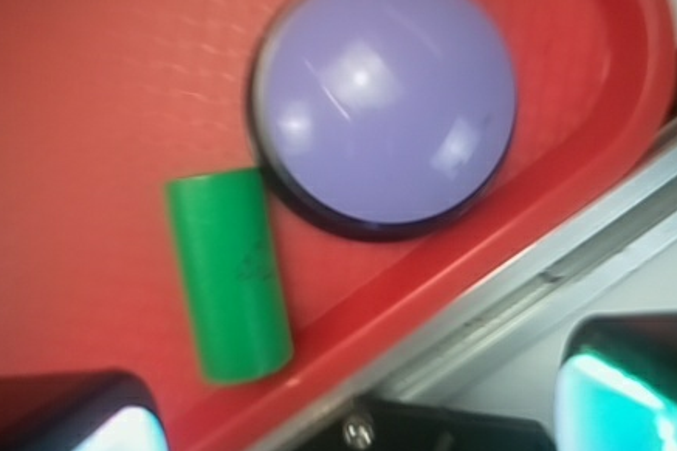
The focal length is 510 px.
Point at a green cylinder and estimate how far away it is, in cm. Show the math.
Pixel: (220, 225)
Edge pixels: (211, 174), (248, 380)
Span in pixels = sqrt((248 - 211)^2 + (380 - 174)^2) = 209 px
Actual span: about 6.3 cm
Depth = focal length * actual span / span in pixels = 510 * 6.3 / 209 = 15.4 cm
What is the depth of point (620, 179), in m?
0.169
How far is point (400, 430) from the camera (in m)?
0.159
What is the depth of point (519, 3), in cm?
17.9
